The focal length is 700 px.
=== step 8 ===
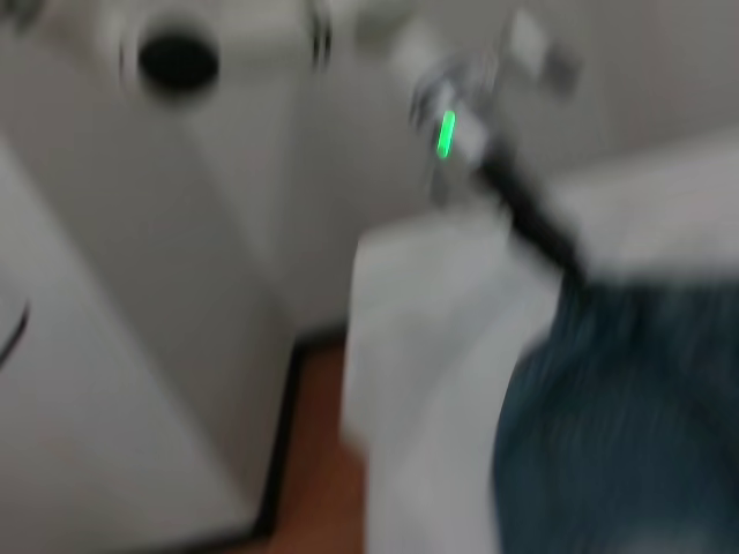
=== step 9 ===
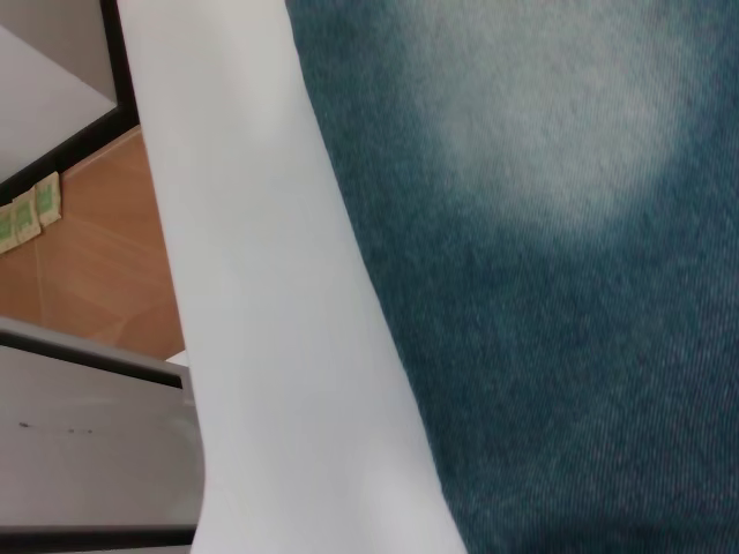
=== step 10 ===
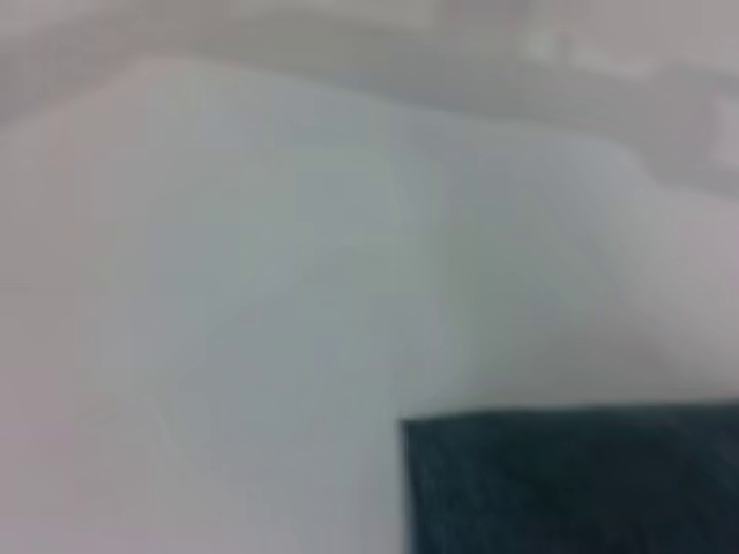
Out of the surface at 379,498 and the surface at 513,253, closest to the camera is the surface at 379,498.
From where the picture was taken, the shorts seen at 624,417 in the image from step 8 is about forty-six centimetres away.
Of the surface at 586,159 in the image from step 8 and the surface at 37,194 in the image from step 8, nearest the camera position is the surface at 37,194 in the image from step 8.
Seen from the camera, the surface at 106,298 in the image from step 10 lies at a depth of thirty centimetres.
